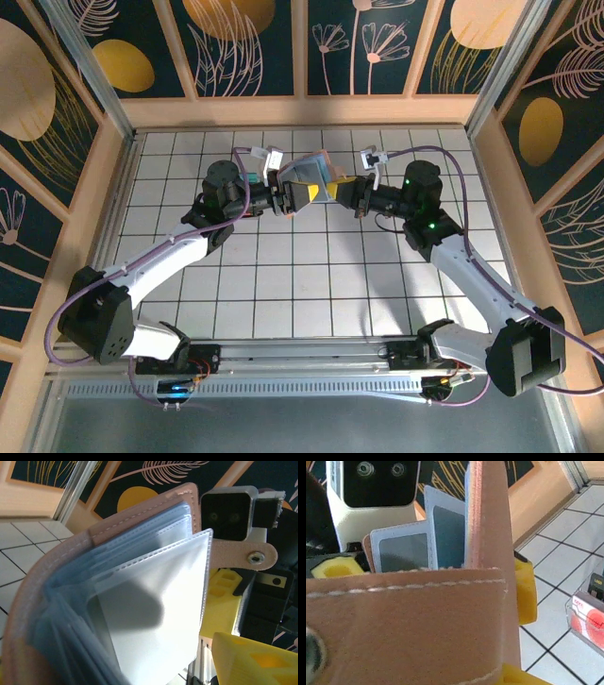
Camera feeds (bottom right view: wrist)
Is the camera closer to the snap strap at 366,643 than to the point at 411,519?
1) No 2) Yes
2
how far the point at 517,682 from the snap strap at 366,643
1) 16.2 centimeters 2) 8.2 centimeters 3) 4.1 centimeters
3
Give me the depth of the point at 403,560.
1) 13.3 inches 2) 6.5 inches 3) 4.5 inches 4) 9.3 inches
3
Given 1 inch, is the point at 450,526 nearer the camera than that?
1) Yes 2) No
2
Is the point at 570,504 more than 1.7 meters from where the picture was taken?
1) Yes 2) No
2
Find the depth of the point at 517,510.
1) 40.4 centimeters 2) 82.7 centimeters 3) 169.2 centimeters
2
